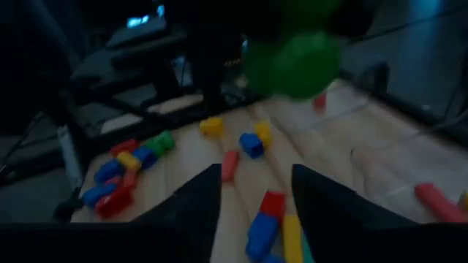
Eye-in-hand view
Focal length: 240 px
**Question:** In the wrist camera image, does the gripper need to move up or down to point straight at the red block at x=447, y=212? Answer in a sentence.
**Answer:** Go down.

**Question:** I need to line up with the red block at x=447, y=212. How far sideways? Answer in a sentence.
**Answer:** I'd say 26.9 cm right.

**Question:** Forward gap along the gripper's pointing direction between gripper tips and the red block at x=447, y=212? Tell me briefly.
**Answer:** 15.8 cm.

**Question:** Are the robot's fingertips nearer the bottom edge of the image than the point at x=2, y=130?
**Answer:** Yes.

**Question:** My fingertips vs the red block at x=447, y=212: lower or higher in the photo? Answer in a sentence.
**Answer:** In the photo, the fingertips appear higher than the red block at x=447, y=212.

